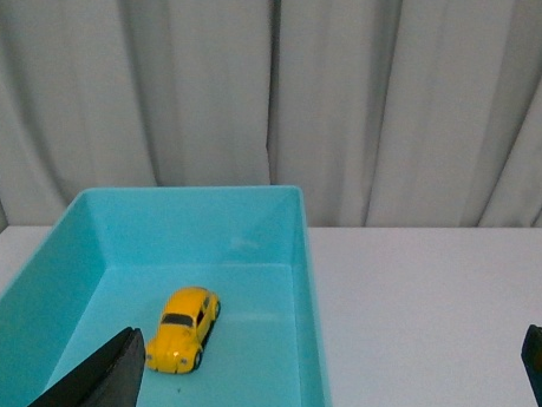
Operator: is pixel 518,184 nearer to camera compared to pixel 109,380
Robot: no
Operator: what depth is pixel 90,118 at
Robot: about 54.7 cm
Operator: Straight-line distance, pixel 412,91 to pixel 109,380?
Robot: about 51.0 cm
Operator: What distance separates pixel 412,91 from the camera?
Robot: about 53.0 cm
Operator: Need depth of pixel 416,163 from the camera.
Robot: about 57.3 cm
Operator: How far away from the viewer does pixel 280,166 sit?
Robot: about 57.6 cm
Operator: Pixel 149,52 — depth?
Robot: about 53.0 cm
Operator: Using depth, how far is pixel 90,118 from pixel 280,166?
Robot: about 22.5 cm
